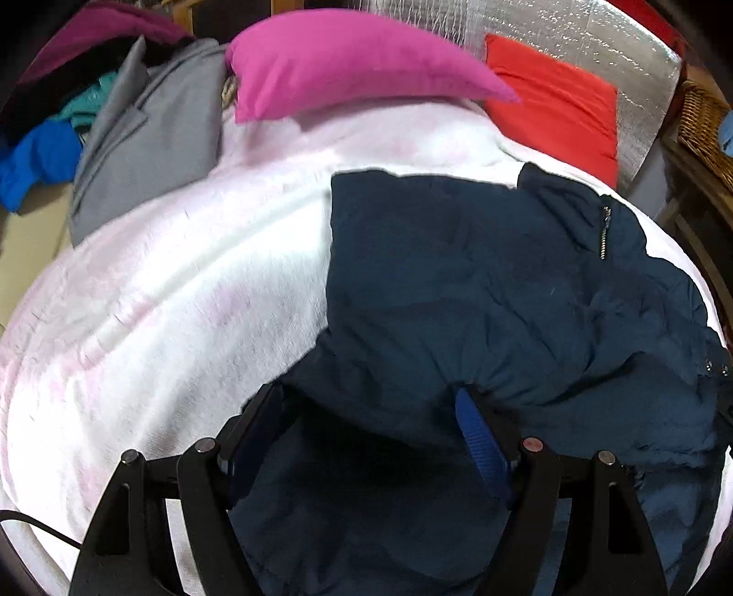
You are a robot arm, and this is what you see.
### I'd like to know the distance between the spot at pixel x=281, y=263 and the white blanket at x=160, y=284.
Approximately 10.5 centimeters

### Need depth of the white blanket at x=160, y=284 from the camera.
Approximately 18.2 centimeters

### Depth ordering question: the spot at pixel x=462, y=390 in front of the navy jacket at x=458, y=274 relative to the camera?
Yes

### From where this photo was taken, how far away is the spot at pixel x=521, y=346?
Approximately 11.5 centimeters

